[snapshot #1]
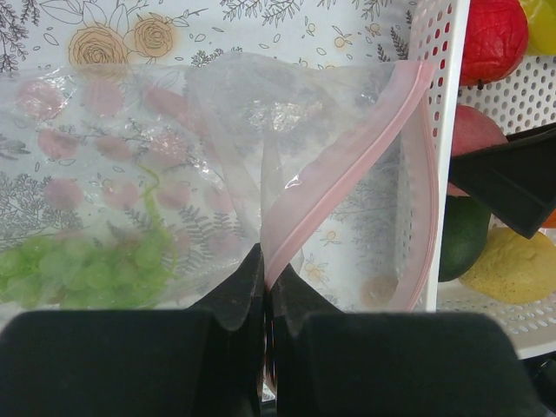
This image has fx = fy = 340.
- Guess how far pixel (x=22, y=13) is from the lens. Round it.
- 23 centimetres
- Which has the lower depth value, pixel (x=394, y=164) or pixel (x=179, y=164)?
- pixel (x=179, y=164)
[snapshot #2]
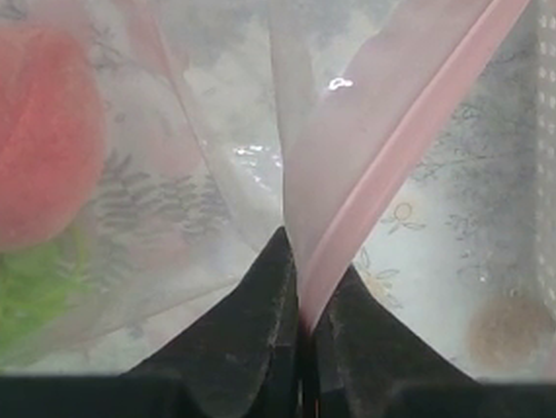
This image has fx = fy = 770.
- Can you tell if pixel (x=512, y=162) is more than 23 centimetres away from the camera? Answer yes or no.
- yes
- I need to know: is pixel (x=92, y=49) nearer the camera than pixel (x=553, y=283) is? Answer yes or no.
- yes
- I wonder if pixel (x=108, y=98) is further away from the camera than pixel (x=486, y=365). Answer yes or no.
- no
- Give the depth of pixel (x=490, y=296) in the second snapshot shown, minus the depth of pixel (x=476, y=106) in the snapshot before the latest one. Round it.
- 5 centimetres
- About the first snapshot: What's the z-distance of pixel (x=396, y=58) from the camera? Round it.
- 29 centimetres
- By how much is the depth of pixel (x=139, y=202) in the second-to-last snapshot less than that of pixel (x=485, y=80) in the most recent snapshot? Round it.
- 7 centimetres
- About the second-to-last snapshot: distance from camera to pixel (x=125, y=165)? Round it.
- 26 centimetres
